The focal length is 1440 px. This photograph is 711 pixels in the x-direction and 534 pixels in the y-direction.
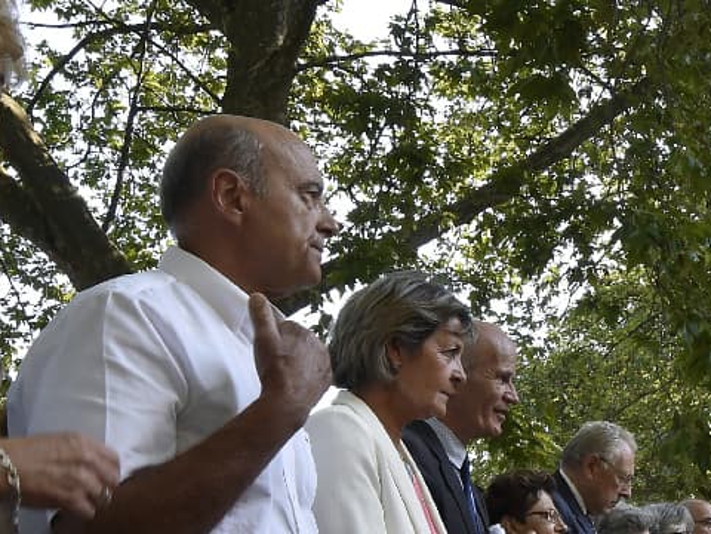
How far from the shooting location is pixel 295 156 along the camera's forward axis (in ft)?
10.6

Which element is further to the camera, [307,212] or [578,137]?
[578,137]

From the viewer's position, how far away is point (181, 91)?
14.7 m

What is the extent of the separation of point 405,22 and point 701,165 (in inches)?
117

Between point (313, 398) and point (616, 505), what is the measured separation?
19.5ft

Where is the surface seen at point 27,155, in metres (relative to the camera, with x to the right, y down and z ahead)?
(-2.07, -0.71, 9.13)

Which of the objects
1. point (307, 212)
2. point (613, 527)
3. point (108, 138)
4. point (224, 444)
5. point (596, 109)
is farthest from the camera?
point (108, 138)

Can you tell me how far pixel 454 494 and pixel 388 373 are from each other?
52cm

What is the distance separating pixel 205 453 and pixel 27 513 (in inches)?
14.2

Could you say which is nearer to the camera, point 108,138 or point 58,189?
point 58,189

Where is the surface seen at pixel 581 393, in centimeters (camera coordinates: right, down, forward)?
(289, 162, 1845)

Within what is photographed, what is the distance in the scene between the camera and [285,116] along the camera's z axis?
891 cm

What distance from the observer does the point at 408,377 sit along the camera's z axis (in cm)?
420

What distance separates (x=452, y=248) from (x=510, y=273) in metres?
0.69

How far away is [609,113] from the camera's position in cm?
1035

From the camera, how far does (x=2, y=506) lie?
2.04 meters

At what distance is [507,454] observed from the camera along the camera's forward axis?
11.1 metres

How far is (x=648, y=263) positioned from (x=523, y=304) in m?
7.01

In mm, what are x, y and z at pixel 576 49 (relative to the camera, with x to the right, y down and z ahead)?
(1185, -1161, 7710)

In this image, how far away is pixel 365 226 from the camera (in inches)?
394

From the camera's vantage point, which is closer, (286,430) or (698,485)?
(286,430)

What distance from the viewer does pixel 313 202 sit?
3212 mm

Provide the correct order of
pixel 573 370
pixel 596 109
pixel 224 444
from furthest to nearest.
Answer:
pixel 573 370
pixel 596 109
pixel 224 444
